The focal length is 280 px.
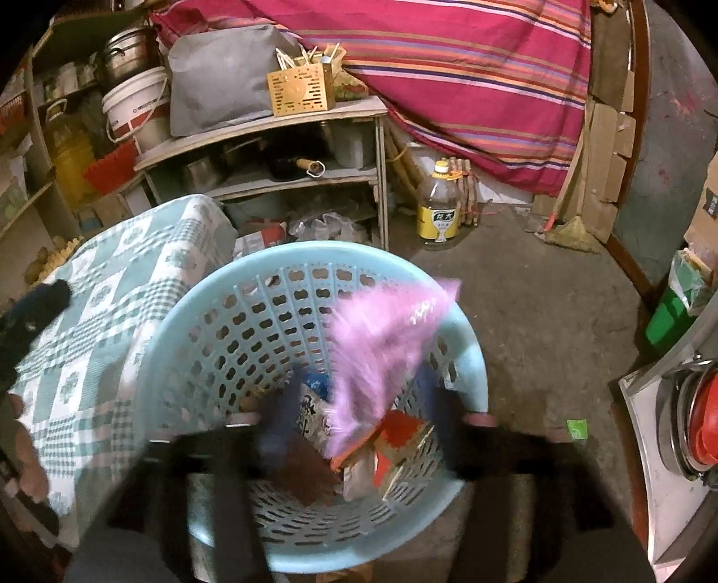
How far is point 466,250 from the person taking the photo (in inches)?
40.24

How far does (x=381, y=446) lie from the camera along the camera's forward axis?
21.8 cm

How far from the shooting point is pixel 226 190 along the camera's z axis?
2.528ft

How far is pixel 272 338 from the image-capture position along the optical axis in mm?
299

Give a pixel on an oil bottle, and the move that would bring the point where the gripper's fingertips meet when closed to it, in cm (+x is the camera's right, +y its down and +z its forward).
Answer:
[437, 208], offset (27.2, -33.9, 78.5)

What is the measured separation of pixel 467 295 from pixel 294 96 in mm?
789

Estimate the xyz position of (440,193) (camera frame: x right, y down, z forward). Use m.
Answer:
(0.281, -0.354, 0.894)

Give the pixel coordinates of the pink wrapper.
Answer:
(382, 345)

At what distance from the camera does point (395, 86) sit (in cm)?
76.5

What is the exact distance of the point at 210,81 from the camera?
521 mm

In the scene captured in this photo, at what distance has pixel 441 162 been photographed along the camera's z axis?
84.3 centimetres

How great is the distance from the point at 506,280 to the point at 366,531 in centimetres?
96.5

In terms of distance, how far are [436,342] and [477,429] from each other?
0.14 metres

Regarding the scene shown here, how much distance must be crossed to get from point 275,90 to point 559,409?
1.13 metres

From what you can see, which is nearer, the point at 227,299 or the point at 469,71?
the point at 227,299

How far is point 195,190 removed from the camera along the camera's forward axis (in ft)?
2.56

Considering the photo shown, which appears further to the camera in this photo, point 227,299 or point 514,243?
point 514,243

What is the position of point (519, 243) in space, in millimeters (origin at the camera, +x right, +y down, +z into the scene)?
(696, -222, 1046)
